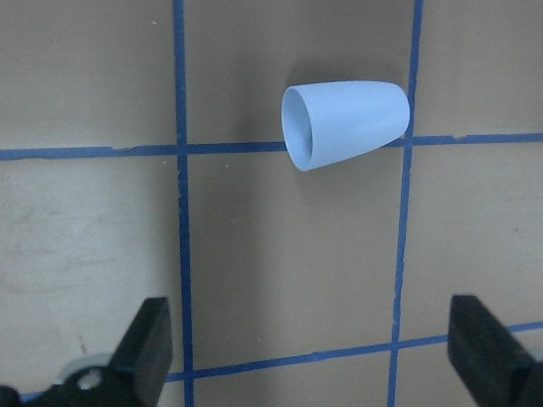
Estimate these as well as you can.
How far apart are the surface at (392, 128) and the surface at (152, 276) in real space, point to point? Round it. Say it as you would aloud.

eleven inches

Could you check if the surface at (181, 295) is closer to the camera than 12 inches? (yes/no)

no

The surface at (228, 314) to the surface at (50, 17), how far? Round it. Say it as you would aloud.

thirteen inches

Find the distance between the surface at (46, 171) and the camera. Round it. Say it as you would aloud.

seventeen inches

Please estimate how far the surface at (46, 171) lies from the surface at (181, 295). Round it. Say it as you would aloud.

seven inches

